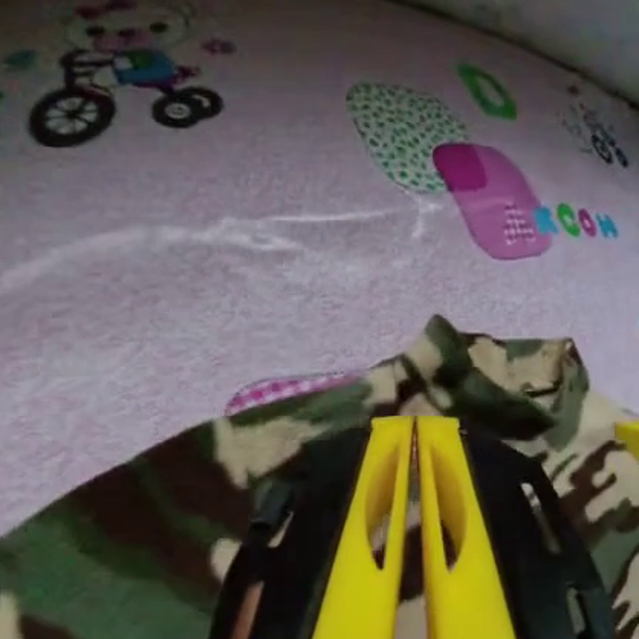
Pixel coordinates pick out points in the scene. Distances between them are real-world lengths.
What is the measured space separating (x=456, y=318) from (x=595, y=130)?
1.775 feet

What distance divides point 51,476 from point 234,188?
0.606 feet

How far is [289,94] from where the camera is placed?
315 millimetres

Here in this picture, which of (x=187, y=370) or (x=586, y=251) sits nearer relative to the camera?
(x=187, y=370)

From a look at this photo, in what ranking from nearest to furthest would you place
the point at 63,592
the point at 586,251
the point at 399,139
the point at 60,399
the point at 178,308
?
the point at 63,592 → the point at 60,399 → the point at 178,308 → the point at 399,139 → the point at 586,251

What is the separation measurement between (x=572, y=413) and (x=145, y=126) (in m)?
0.357

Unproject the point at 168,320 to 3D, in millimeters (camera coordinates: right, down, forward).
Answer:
(-77, -2, 218)

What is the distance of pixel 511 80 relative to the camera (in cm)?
49.8

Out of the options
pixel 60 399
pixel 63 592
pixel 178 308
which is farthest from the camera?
pixel 178 308

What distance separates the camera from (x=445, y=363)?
23.9cm

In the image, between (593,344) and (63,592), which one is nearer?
(63,592)

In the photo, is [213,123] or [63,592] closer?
[63,592]

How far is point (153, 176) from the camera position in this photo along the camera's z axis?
0.808 ft

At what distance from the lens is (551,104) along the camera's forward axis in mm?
529

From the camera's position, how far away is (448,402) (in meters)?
0.244

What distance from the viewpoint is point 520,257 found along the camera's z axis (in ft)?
1.157

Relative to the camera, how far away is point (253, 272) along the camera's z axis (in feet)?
0.809

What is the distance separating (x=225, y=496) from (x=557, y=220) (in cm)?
40.9

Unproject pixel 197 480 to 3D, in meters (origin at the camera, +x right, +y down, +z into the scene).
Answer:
(-0.055, 0.067, 0.177)

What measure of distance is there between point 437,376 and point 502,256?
0.157 metres

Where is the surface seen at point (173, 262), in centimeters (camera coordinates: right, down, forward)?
(-7.8, -3.3, 23.1)

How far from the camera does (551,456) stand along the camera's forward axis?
0.269m

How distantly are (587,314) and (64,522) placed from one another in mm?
437
